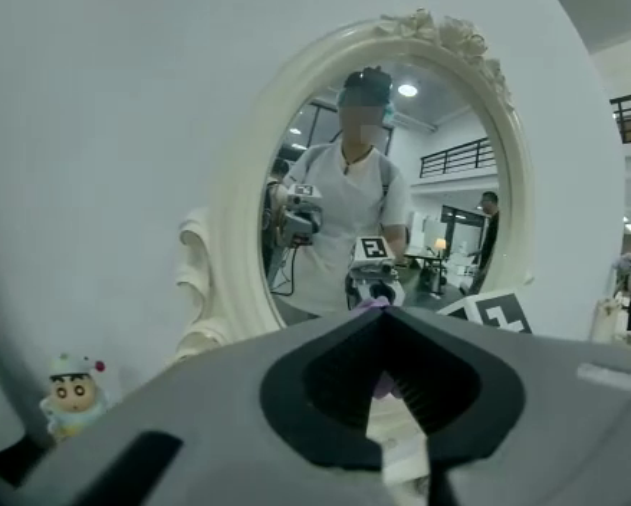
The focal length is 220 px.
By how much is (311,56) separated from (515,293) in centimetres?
35.1

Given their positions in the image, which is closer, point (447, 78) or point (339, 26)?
point (339, 26)

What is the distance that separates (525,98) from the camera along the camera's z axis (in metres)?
0.24

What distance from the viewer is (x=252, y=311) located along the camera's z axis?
0.28m

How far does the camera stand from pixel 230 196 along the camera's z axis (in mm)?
249

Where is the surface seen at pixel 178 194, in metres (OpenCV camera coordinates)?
(-0.163, -0.060, 0.244)

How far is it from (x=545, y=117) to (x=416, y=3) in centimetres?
41.3

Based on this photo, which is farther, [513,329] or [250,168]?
[250,168]

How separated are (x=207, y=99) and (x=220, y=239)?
0.17 metres

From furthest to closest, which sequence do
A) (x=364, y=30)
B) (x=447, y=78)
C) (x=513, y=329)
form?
(x=447, y=78) > (x=364, y=30) > (x=513, y=329)

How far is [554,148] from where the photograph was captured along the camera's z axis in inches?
11.05

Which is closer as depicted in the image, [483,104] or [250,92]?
[250,92]

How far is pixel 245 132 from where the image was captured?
0.23 metres

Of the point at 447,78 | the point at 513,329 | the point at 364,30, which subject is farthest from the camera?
the point at 447,78

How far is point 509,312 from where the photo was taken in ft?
0.47

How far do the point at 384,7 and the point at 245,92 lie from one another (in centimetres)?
25.4

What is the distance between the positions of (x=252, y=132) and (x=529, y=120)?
1.768 ft

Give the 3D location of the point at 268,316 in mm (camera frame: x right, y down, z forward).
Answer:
(-64, 85, 302)

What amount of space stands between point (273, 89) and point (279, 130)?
50mm

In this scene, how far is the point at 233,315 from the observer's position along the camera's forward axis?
0.28 m

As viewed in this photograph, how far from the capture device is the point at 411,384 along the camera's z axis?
0.295ft

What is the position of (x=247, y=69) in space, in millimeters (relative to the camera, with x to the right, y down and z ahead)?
(-97, -215, 212)

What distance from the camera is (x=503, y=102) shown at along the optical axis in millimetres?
234
